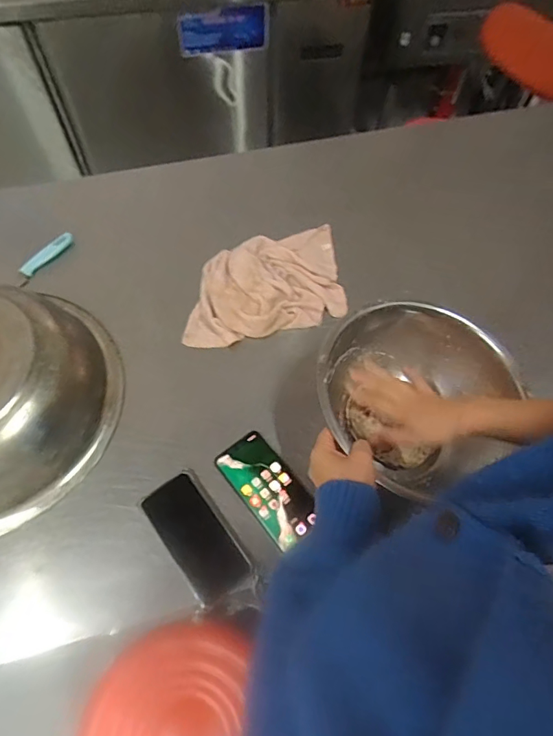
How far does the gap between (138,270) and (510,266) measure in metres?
1.285

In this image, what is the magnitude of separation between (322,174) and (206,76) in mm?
932

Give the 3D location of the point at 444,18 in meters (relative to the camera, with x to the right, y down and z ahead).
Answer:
(0.708, -1.474, 1.936)

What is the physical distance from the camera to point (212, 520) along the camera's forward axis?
1.971ft

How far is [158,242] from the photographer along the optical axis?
3.451 ft

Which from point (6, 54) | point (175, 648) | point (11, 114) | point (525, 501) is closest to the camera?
point (525, 501)

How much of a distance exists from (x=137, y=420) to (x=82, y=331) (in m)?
0.161

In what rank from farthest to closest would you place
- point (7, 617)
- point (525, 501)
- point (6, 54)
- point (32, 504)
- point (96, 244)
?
point (6, 54) → point (96, 244) → point (32, 504) → point (7, 617) → point (525, 501)

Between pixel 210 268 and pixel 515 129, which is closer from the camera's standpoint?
pixel 210 268

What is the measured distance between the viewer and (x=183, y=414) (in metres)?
0.665

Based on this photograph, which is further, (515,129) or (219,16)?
(219,16)

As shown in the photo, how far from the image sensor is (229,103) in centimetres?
178.5

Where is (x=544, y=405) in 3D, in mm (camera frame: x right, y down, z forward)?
(282, 39, 482)

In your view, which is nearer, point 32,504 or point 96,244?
point 32,504

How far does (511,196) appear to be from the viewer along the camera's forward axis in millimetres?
1374

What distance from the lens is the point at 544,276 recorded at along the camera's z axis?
5.434 feet

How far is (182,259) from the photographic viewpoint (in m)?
1.092

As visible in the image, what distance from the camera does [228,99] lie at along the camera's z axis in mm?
1766

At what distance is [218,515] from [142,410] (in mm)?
187

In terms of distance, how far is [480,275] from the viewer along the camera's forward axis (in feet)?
5.367

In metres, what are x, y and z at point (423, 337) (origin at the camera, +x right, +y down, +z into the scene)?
(0.209, -0.043, 0.653)

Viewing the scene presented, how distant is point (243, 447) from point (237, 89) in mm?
1522

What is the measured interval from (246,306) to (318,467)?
32.9 cm
